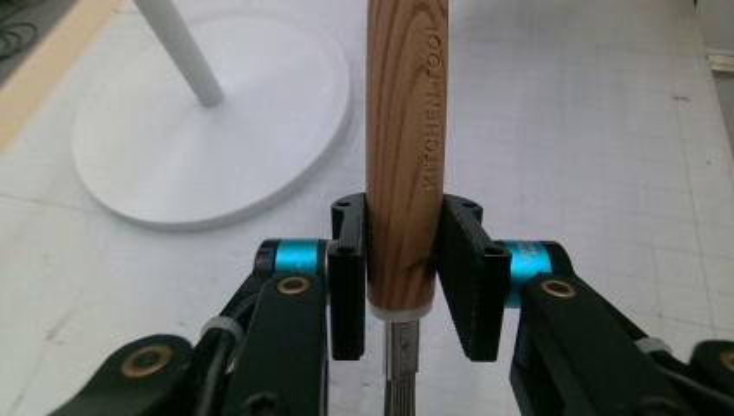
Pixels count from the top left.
The point at x=49, y=191 is at a depth of 26.7 centimeters.
Of the point at x=194, y=115 and the handle at x=402, y=130, the lower depth value goes to the handle at x=402, y=130.
In camera coordinates, the point at x=573, y=151 has a depth of 24.3 centimeters.
The depth of the point at x=456, y=70 exceeds that of the point at x=615, y=146 by 4.3 centimeters.
The z-distance from the camera to the point at x=272, y=250 is 7.9 centimeters.
The distance separating the handle at x=402, y=130 and the point at x=272, y=250 is roughly 4.0 centimeters.
